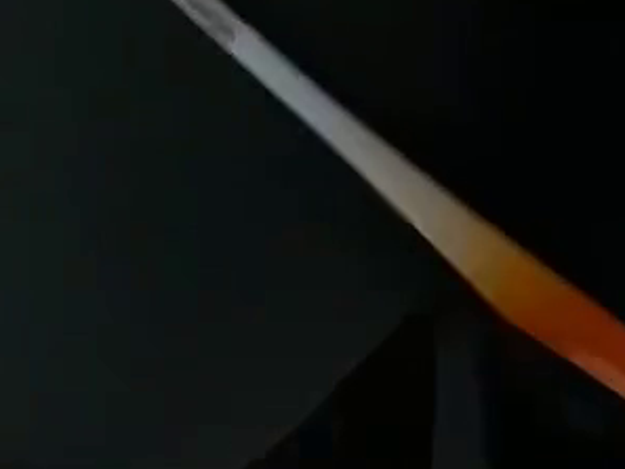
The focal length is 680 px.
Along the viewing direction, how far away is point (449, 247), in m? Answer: 0.107 metres
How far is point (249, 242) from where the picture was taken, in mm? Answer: 122 millimetres
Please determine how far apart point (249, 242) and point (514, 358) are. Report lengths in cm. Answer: 5.4 centimetres
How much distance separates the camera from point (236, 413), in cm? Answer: 13.8 centimetres
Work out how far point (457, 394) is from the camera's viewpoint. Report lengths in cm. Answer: 12.1 centimetres
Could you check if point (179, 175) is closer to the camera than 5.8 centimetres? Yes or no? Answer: No
